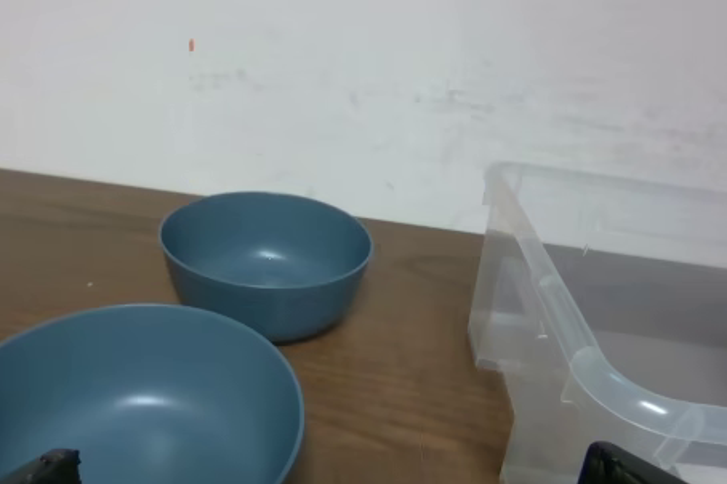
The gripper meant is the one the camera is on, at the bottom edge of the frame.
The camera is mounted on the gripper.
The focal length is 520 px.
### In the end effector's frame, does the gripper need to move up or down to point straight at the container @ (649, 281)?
Move the gripper down.

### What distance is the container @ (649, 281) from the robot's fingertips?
Distance is 42.3 centimetres.

